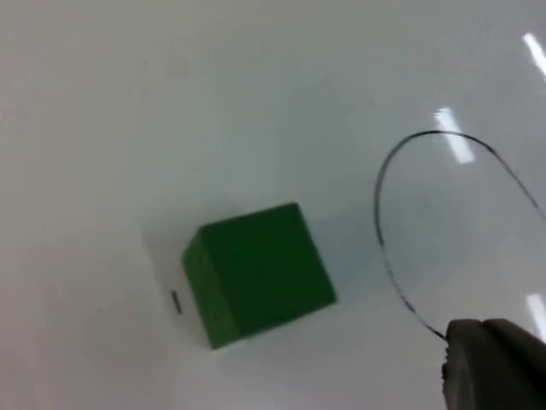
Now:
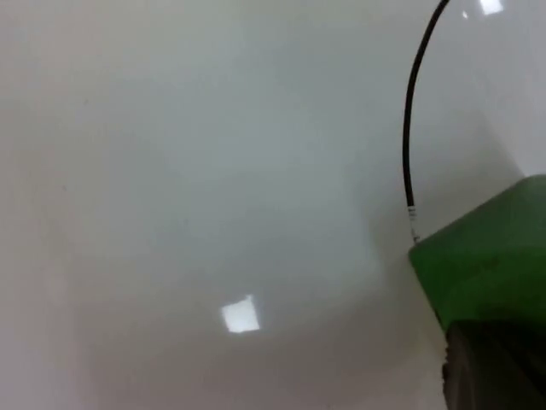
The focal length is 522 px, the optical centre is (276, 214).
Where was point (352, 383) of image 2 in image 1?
[369, 335]
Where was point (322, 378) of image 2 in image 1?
[354, 330]
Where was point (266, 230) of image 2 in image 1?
[326, 260]
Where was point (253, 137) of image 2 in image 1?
[319, 219]
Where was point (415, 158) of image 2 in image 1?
[394, 232]
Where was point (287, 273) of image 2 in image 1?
[336, 280]
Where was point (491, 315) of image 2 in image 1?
moved
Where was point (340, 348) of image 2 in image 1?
[363, 318]
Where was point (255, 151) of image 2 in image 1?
[320, 225]
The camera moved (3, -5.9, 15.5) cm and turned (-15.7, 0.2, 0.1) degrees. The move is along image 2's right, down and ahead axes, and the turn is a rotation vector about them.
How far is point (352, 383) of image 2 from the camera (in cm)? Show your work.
Same point in image 1: (369, 335)
Lens distortion: small
Corrected for the turn = (369, 335) rotated by (15.7, -0.2, -0.1) degrees = (365, 190)
Disparity in y = 190 − 383 = -193 px
Pixels from centre = 190 − 214 = -24 px
Depth = (focal length × move down − pixels from centre × move ahead) ÷ disparity = (522 × (-5.9) − (-24) × 15.5) ÷ (-193) = (-3079.8 − (-372)) ÷ (-193) = -2707.8 ÷ (-193) = 14.0 cm
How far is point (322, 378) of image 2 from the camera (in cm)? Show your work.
Same point in image 1: (354, 330)
Lens distortion: small
Corrected for the turn = (354, 330) rotated by (15.7, -0.2, -0.1) degrees = (350, 185)
Disparity in y = 185 − 378 = -193 px
Pixels from centre = 185 − 214 = -29 px
Depth = (focal length × move down − pixels from centre × move ahead) ÷ disparity = (522 × (-5.9) − (-29) × 15.5) ÷ (-193) = (-3079.8 − (-449.5)) ÷ (-193) = -2630.3 ÷ (-193) = 13.6 cm
